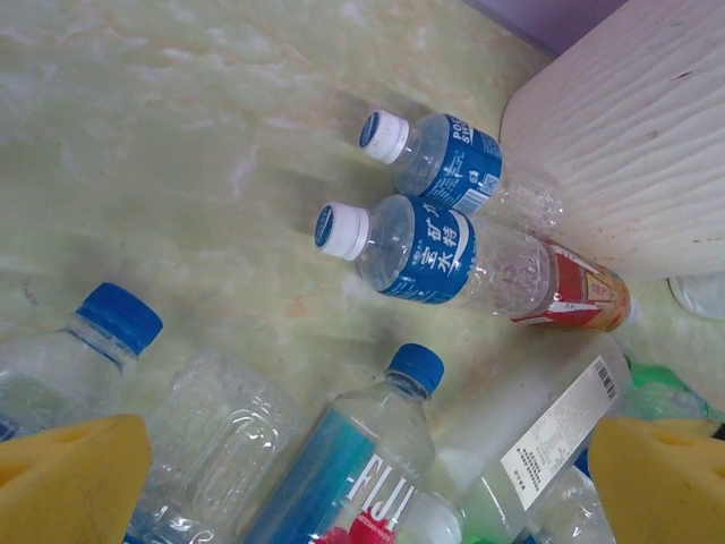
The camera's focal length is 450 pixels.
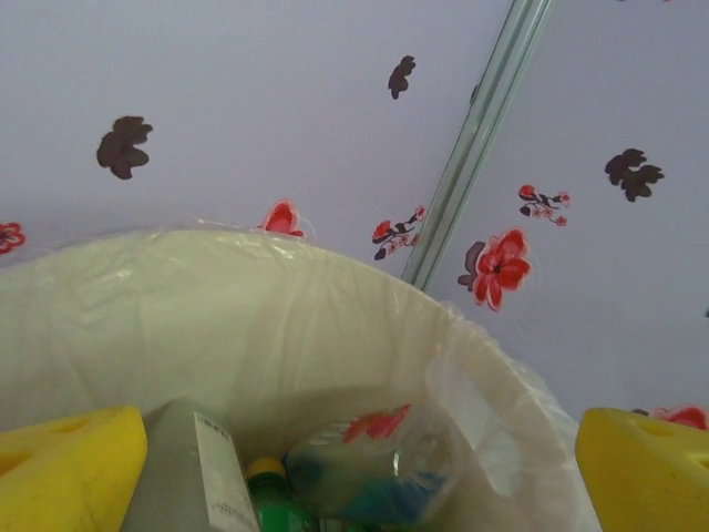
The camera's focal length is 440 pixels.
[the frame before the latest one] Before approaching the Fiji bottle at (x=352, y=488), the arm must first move 0.3 inches to the left and 4.5 inches down.
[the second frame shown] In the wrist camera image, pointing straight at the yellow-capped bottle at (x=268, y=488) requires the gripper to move down.
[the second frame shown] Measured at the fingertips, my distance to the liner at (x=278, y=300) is 8.6 inches.
